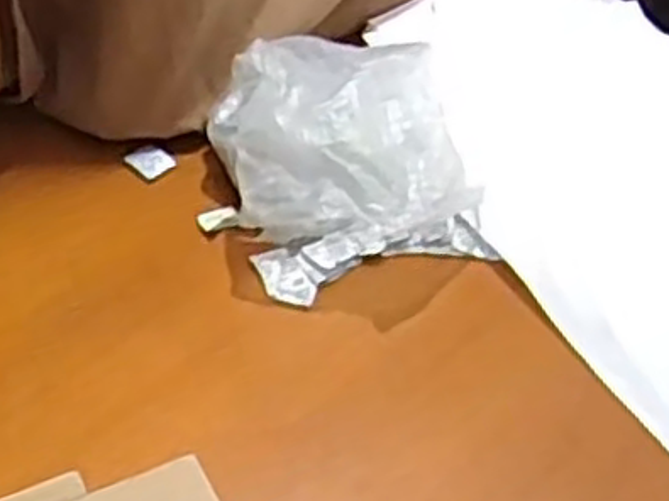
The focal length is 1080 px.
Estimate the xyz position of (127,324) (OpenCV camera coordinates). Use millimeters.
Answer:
(-143, 50, 756)

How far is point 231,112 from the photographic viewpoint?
811 mm

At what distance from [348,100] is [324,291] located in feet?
0.47

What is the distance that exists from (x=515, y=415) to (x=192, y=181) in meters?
0.31

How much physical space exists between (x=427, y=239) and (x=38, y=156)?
312 millimetres

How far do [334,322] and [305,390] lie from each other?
65mm

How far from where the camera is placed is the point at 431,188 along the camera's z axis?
75.8cm

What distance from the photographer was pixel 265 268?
806 mm

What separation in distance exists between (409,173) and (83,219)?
250 mm

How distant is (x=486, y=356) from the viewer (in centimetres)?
76.0

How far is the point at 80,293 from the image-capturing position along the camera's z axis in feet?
2.54

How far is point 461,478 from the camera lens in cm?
70.3

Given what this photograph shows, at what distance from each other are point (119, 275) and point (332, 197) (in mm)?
169

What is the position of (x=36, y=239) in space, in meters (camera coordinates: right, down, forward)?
(-0.220, -0.009, 0.798)

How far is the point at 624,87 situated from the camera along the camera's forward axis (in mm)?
1072

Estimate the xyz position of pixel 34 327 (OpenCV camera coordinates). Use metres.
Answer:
(-0.206, 0.052, 0.751)

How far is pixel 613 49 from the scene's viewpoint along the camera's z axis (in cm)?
107.3

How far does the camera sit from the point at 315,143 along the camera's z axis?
2.444ft
